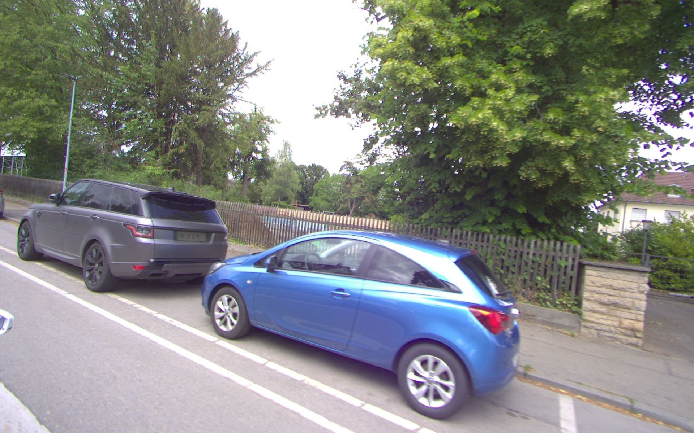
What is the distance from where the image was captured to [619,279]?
578cm

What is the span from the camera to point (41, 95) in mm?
20013

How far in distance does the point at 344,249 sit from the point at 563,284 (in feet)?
13.6

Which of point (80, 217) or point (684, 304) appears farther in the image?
point (684, 304)

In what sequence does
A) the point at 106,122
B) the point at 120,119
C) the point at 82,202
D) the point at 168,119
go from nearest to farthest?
1. the point at 82,202
2. the point at 120,119
3. the point at 106,122
4. the point at 168,119

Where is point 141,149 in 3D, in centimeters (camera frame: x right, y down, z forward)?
(-1055, -375, 1820)

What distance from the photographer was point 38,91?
19.9 metres

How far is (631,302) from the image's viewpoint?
567 cm

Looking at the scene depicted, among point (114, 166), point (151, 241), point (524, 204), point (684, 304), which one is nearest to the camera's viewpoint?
point (151, 241)

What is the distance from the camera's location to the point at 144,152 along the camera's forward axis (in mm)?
20214

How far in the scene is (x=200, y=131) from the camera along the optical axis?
2037 centimetres

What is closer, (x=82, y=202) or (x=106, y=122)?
(x=82, y=202)

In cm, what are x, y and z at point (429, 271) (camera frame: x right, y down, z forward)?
(74, 40, 327)

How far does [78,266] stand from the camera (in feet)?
19.5

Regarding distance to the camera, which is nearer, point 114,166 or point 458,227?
point 458,227

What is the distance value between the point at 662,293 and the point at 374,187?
13.5m

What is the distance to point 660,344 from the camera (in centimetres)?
599

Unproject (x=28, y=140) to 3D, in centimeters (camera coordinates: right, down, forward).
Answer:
(-1657, -429, 1847)

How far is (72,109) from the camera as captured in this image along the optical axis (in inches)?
739

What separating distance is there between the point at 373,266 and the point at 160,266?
3.48 meters

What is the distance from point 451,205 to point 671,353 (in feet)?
13.9

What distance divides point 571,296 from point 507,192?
2178 millimetres

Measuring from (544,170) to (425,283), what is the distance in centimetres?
427
